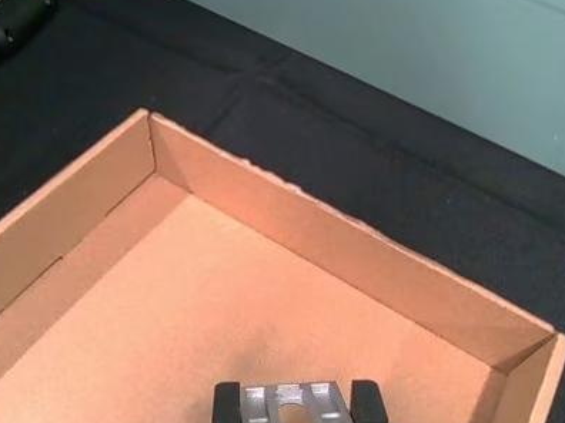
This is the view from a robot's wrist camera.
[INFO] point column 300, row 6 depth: 67.9 cm
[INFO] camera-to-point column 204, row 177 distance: 26.4 cm
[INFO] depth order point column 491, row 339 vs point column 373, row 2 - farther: point column 373, row 2
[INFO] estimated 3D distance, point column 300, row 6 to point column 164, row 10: 34.0 cm
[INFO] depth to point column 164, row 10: 37.4 cm
